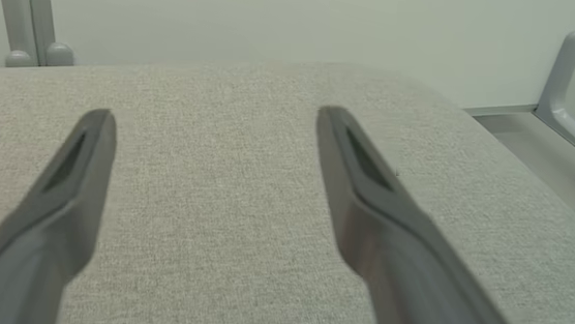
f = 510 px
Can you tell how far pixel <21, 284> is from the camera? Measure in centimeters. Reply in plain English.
Pixel <21, 284> sits 6.6 centimetres from the camera.
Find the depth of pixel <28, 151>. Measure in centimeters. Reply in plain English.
From the lens, pixel <28, 151> is about 31.2 centimetres away.
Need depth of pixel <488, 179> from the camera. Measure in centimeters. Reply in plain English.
The depth of pixel <488, 179> is 38.5 centimetres.
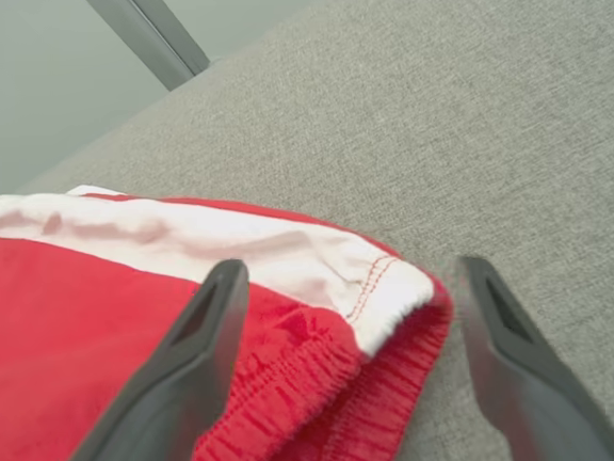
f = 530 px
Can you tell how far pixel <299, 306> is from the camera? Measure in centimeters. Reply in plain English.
Pixel <299, 306> sits 15.1 centimetres from the camera.
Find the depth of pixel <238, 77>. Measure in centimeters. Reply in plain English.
From the lens, pixel <238, 77> is about 32.3 centimetres away.
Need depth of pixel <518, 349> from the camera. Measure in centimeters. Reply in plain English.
The depth of pixel <518, 349> is 7.8 centimetres.
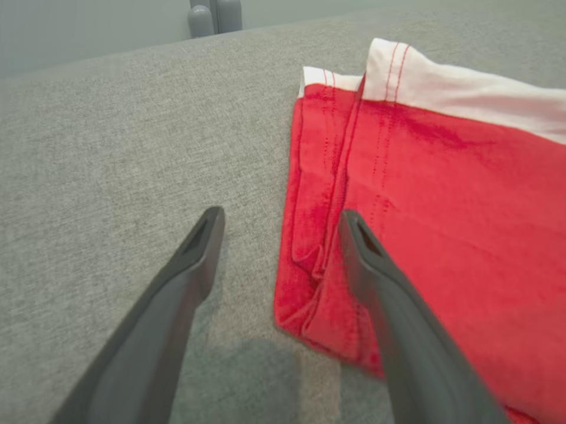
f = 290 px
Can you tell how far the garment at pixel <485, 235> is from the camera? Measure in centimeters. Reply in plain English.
The garment at pixel <485, 235> sits 11.5 centimetres from the camera.
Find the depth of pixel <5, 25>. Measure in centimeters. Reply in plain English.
From the lens, pixel <5, 25> is about 31.9 centimetres away.
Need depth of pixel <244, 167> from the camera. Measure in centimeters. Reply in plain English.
The depth of pixel <244, 167> is 12.9 centimetres.
